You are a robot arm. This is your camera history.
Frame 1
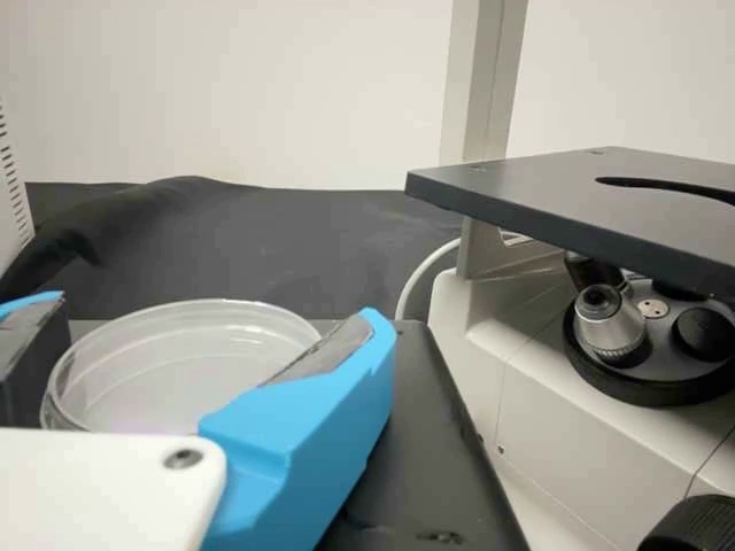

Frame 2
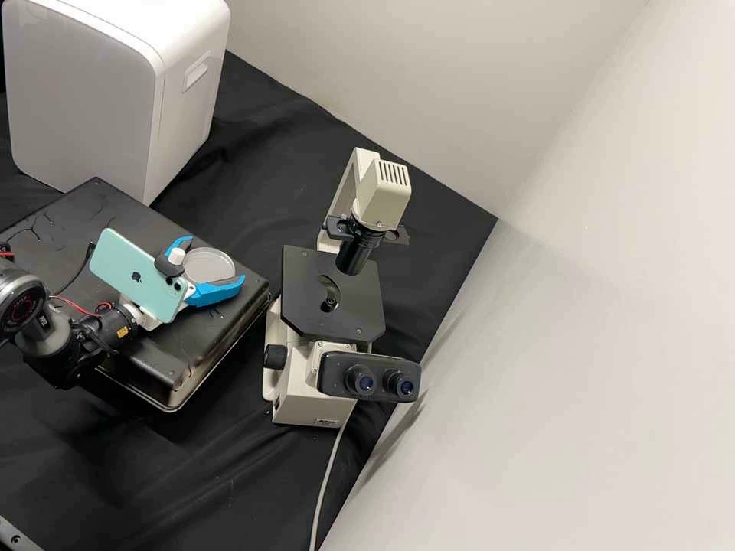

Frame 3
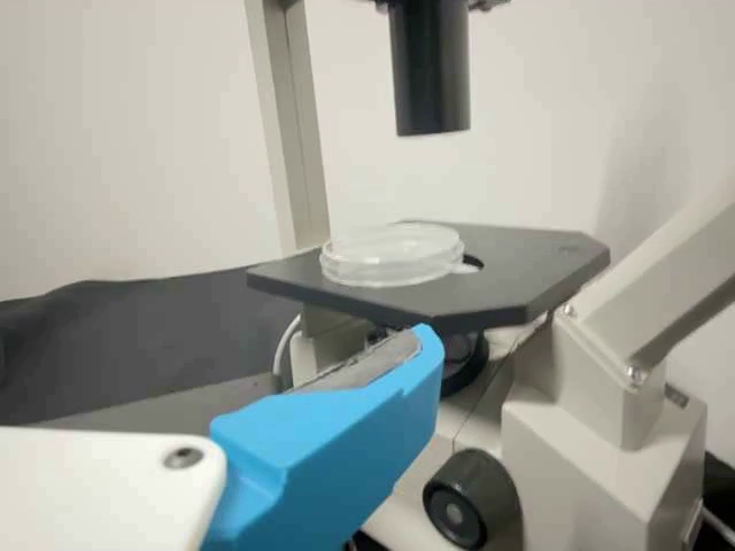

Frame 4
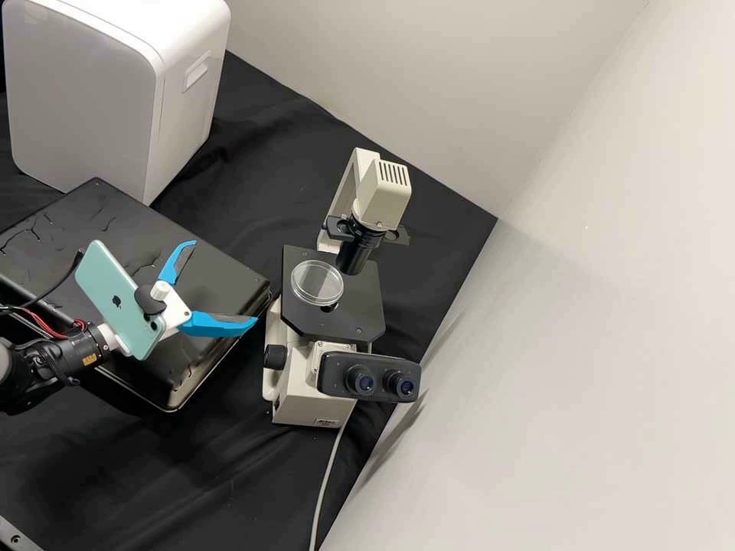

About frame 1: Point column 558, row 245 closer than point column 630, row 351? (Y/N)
Y

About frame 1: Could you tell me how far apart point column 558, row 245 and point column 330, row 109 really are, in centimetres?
approximately 95.0cm

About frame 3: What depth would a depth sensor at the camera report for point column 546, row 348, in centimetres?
approximately 26.2cm

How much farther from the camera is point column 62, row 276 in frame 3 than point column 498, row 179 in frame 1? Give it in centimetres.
90.7cm

